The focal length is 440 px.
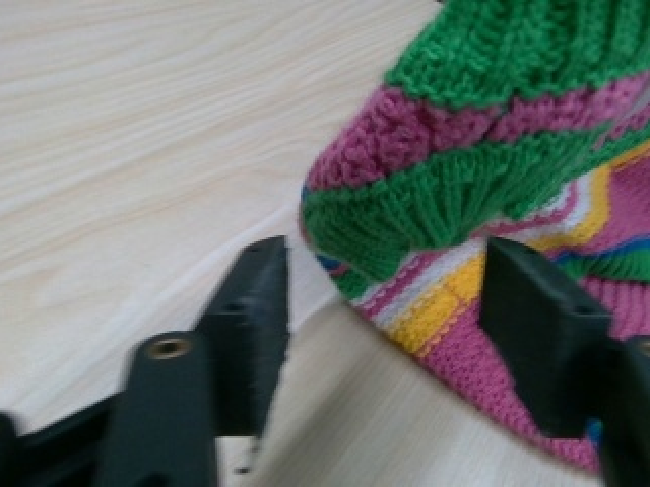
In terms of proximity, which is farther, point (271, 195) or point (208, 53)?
point (208, 53)

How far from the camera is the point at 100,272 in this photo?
15.5 cm

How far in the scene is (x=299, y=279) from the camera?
0.171 metres

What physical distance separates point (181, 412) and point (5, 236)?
14.0cm

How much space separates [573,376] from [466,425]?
0.083m

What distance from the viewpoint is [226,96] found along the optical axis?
0.242 metres

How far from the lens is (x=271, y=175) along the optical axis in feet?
0.678

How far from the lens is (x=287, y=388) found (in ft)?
0.464

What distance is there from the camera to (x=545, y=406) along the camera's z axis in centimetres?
7.5

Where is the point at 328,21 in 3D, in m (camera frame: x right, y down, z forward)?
(0.003, -0.171, 0.338)

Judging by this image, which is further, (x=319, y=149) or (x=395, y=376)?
(x=319, y=149)

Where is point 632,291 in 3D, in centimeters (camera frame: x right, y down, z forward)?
(14.4, 2.2, 19.8)

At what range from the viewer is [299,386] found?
14.2 cm

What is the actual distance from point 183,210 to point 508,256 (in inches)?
5.26

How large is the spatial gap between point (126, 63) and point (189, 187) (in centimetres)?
10.3

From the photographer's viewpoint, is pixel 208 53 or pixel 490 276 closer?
pixel 490 276

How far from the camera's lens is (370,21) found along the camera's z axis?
1.169ft

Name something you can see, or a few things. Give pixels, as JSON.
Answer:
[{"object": "sock", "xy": [527, 183]}]
